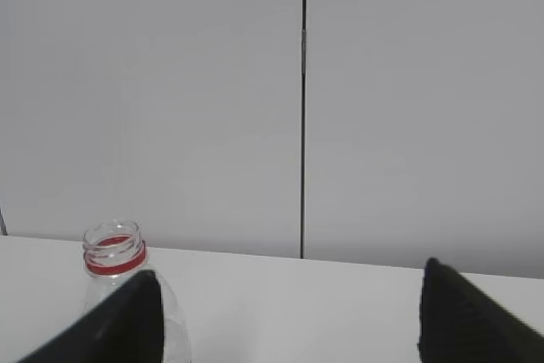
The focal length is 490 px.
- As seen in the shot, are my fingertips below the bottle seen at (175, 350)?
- No.
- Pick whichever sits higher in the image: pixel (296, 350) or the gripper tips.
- In the image, the gripper tips appear higher than pixel (296, 350).
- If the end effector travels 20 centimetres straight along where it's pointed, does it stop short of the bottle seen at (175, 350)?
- no
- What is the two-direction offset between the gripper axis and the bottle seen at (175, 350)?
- The gripper should go 6.7 centimetres to the left and 13.1 centimetres down.
